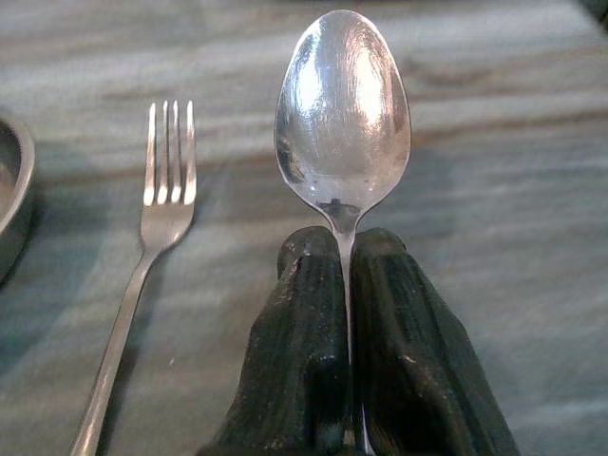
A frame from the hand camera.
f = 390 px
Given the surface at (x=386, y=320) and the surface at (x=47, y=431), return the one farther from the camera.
The surface at (x=47, y=431)

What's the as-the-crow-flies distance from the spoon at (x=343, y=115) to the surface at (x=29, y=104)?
199mm

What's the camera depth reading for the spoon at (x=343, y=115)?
117mm

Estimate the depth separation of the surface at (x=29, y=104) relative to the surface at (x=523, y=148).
50mm

